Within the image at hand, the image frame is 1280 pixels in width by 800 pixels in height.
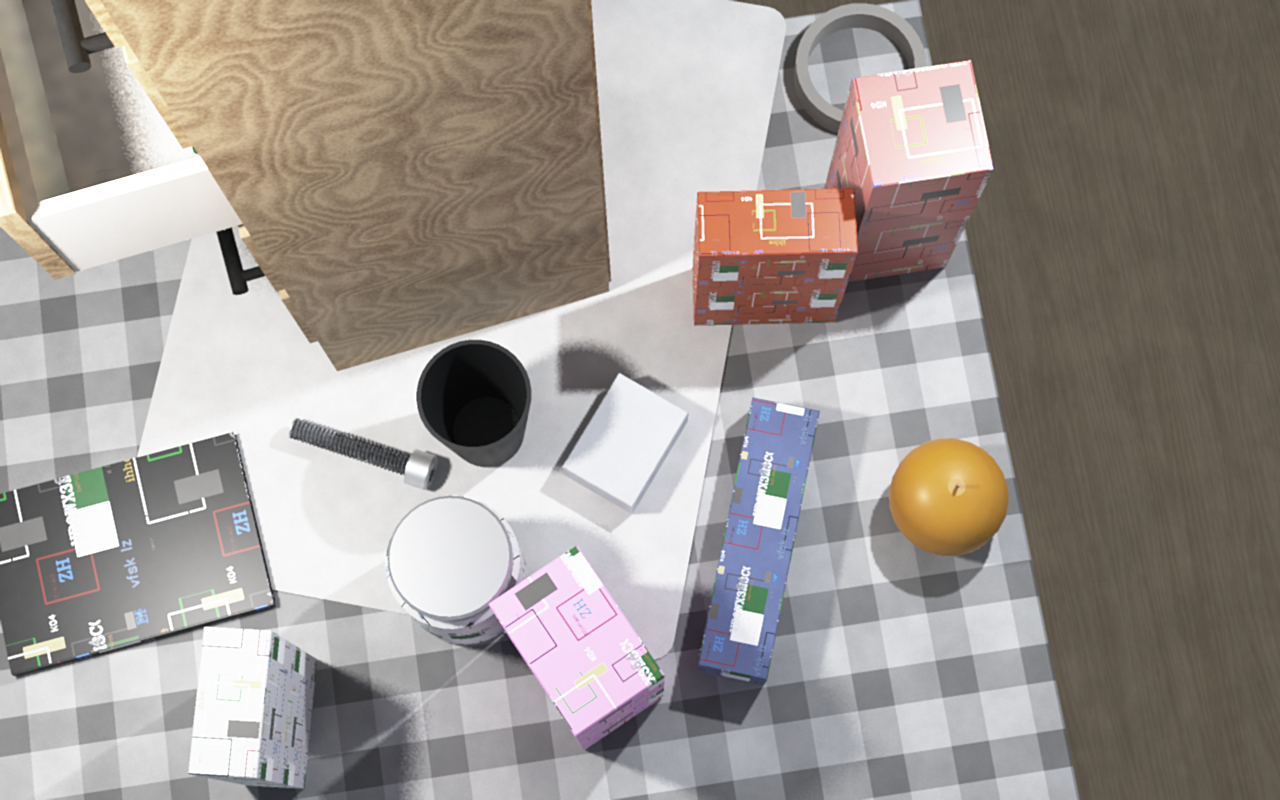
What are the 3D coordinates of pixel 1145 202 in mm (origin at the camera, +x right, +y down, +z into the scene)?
(586, -229, 2311)

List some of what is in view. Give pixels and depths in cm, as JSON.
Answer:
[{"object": "cup", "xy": [475, 401], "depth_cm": 138.0}]

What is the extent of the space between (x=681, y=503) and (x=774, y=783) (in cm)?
19.8

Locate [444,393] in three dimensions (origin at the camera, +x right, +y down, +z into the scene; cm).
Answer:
(-13.0, -0.4, 133.1)

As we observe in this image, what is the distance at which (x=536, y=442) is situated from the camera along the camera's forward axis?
1.377 metres

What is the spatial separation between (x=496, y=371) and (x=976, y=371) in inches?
13.21

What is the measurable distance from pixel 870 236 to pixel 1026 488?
995mm

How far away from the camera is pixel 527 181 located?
113.9 cm

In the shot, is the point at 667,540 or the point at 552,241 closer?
the point at 552,241

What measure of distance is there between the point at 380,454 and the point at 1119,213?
122.7 centimetres

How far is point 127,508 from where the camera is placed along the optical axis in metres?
1.357

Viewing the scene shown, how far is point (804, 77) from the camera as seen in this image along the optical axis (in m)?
1.413

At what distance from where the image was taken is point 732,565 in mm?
1316

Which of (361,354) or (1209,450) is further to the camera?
(1209,450)

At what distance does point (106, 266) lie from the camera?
1.410 metres

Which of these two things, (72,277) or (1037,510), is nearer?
(72,277)

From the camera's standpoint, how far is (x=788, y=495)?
1.327m

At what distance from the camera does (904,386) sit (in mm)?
1386
